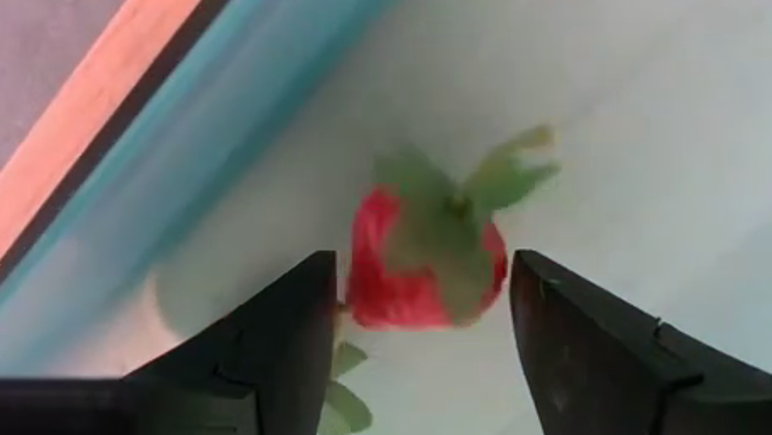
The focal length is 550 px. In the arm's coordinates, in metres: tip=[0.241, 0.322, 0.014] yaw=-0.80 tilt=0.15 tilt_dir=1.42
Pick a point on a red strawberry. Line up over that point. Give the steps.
Red strawberry: at (430, 253)
Going straight down, the gripper lands at: (428, 256)
Offset right in the image ≈ 0.001 m
Offset up in the image ≈ 0.001 m
Image right, in the arm's axes = (cos(yaw), sin(yaw)) = (cos(-0.80), sin(-0.80)) = (0.697, -0.717)
Image up, in the arm's axes = (-sin(yaw), cos(yaw)) = (0.717, 0.697)
Move = offset right × image right + offset up × image up = 0.001 × (0.697, -0.717) + 0.001 × (0.717, 0.697) = (0.001, 0.000) m
New position = tip + move = (0.241, 0.322) + (0.001, 0.000) = (0.242, 0.322) m
Length of the move = √(0.001² + 0.000²) = 0.001 m
Lined up already (within 0.02 m)? 0.001 < 0.02, so yes
